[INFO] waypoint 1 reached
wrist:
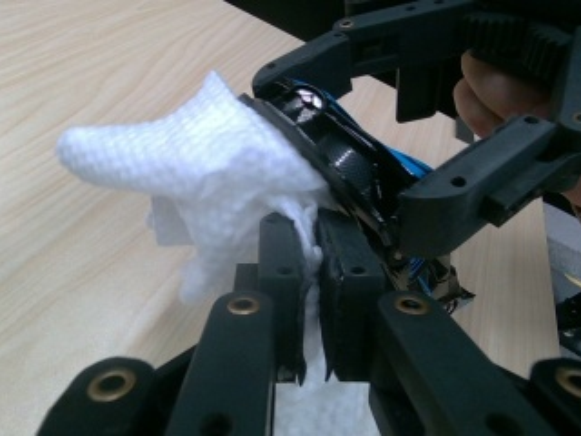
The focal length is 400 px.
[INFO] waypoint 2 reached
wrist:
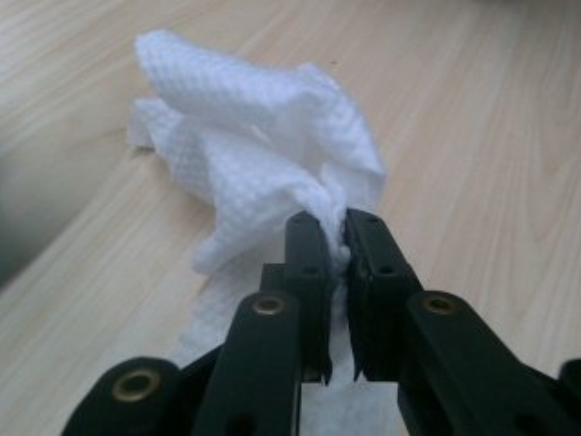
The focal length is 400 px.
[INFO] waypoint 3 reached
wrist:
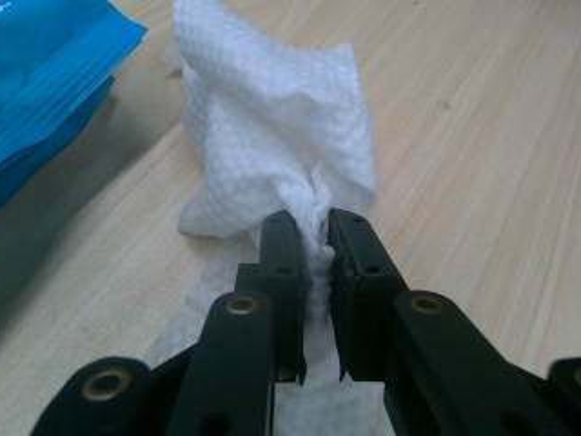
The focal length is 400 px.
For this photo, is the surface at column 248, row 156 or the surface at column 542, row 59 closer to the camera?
the surface at column 248, row 156
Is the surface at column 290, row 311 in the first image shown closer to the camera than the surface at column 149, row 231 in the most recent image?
yes
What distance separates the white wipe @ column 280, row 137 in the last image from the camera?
approx. 97 mm
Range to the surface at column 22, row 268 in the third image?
approx. 109 mm
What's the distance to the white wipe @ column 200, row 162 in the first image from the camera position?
approx. 91 mm
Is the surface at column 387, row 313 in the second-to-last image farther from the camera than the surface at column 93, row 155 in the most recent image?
no
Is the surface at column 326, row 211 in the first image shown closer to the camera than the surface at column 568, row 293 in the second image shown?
yes
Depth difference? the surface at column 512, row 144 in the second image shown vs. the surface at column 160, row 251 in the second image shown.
approx. 59 mm
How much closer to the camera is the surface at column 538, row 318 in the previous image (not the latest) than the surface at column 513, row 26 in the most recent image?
61 mm
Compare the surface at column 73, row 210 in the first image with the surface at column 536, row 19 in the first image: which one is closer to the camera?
the surface at column 536, row 19 in the first image
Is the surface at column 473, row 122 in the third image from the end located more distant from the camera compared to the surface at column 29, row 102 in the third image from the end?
no
